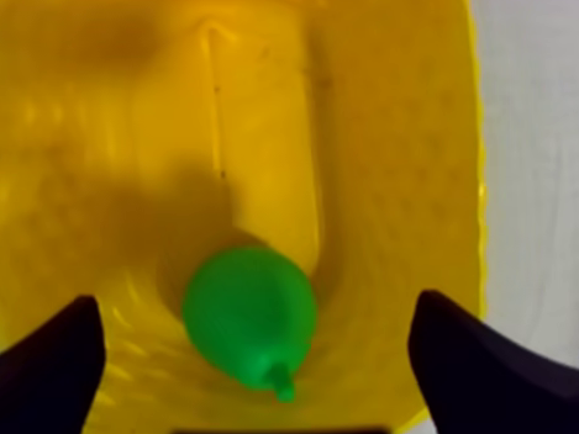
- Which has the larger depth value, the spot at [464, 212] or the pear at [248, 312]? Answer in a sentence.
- The farther one is the pear at [248, 312].
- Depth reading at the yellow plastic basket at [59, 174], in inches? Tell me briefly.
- Close to 8.0 inches.
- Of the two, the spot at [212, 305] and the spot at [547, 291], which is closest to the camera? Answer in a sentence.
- The closer one is the spot at [212, 305].
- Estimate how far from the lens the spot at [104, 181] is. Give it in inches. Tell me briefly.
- About 8.9 inches.
